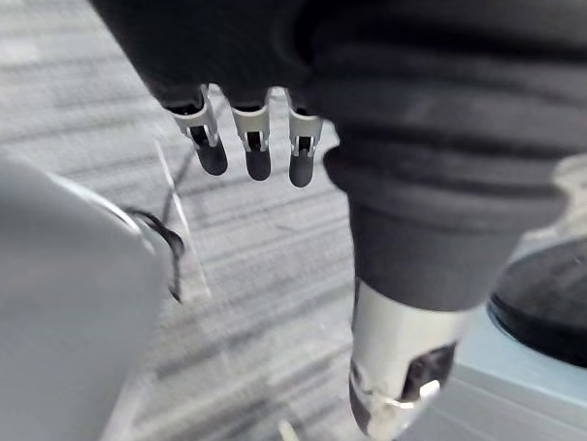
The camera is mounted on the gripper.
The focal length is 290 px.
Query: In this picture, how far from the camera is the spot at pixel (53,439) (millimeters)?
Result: 103mm
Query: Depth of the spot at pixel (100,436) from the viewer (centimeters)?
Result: 12.8cm
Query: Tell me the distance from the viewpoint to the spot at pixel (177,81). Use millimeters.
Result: 77mm
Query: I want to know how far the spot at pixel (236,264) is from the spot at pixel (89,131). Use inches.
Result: 13.0in
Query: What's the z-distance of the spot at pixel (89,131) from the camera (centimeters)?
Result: 50.4cm
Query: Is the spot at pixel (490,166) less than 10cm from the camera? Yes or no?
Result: yes
